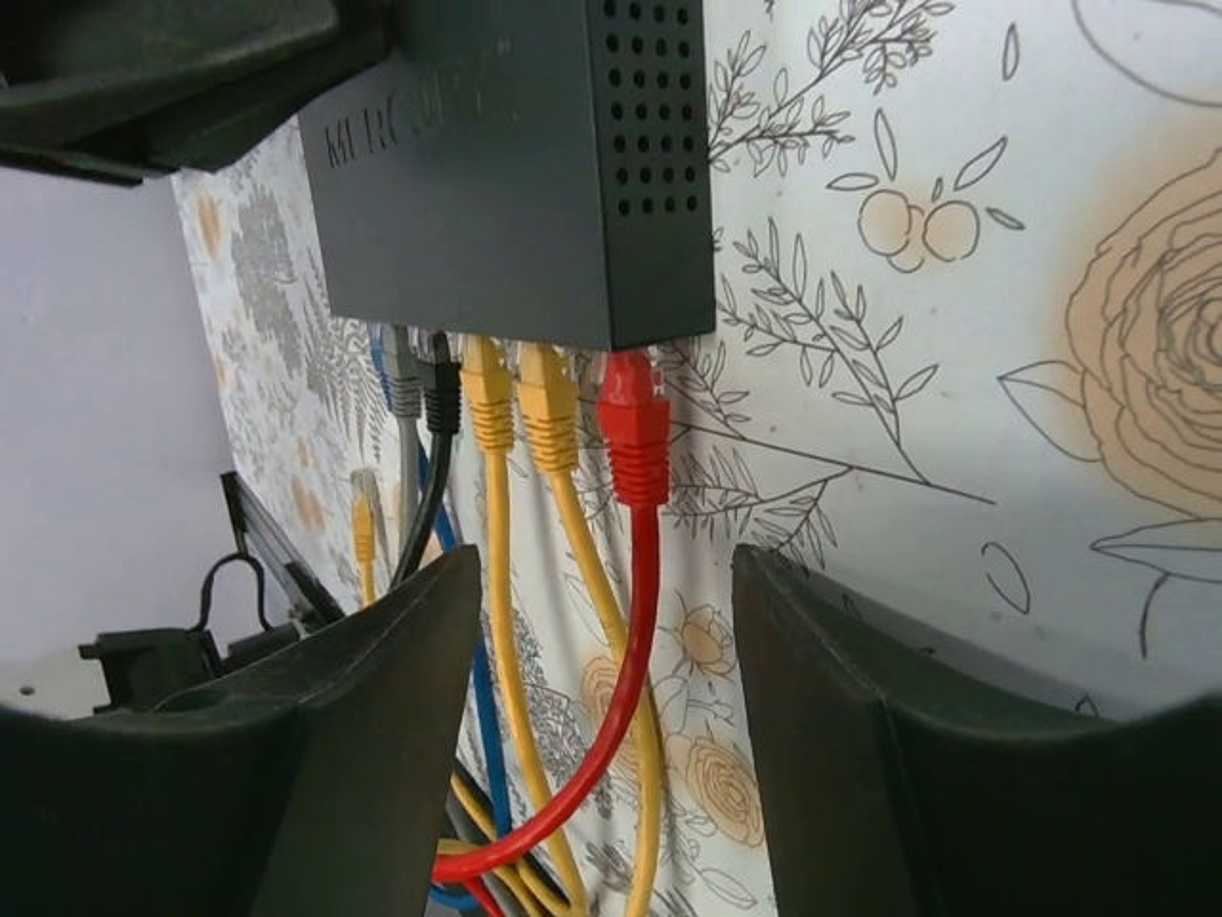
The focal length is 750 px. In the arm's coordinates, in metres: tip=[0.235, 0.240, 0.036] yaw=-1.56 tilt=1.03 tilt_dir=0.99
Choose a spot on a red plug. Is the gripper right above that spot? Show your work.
Red plug: at (634, 430)
Where the gripper would land: (643, 549)
Error right in the image ≈ 0.000 m
Error up in the image ≈ 0.026 m
Image right, in the arm's axes = (cos(yaw), sin(yaw)) = (cos(-1.56), sin(-1.56)) = (0.011, -1.000)
Image up, in the arm's axes = (-sin(yaw), cos(yaw)) = (1.000, 0.011)
Move = error right · image right + error up · image up = 0.000 · (0.011, -1.000) + 0.026 · (1.000, 0.011) = (0.026, 0.000) m
Goal = tip + move = (0.235, 0.240) + (0.026, 0.000) = (0.261, 0.240) m
Distance to move = √(0.026² + 0.000²) = 0.026 m
Lined up (within 0.02 m)? 0.026 ≥ 0.02, so no
